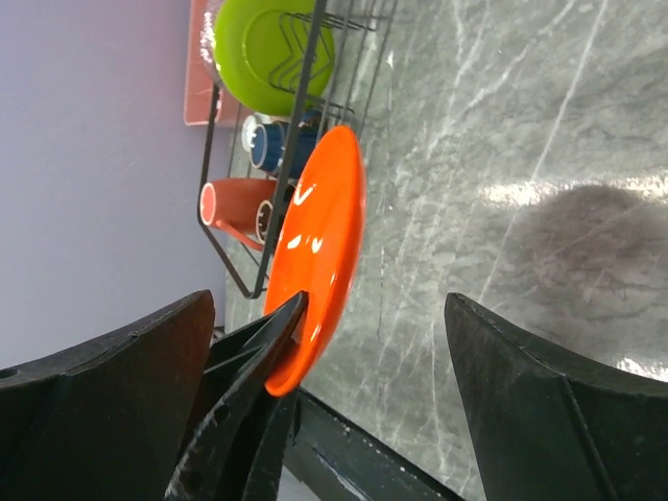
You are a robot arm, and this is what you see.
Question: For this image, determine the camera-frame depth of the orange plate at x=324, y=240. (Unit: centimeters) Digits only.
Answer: 24.6

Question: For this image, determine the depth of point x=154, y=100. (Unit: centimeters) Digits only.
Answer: 81.5

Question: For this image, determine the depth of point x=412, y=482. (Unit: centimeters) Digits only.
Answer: 40.5

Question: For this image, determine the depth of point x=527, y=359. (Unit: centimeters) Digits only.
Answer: 8.4

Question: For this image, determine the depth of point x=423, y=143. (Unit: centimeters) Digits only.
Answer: 39.9

